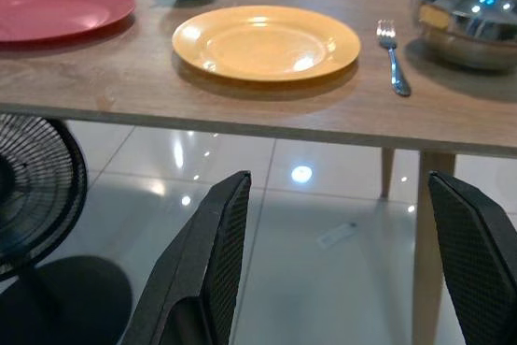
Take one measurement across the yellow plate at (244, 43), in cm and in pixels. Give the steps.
Real size ≈ 20.1 cm
Edges: (173, 43), (359, 43)
Apparent size = 359 - 173 = 186 px
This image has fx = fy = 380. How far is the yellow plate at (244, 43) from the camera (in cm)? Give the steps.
Depth = focal length · real size / apparent size = 380 · 20.1 / 186 = 41.1 cm
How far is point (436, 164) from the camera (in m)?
0.468
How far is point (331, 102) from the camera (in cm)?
35.2
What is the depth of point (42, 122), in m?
0.618
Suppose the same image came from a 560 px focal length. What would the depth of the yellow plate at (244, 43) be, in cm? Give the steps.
Depth = focal length · real size / apparent size = 560 · 20.1 / 186 = 60.5 cm
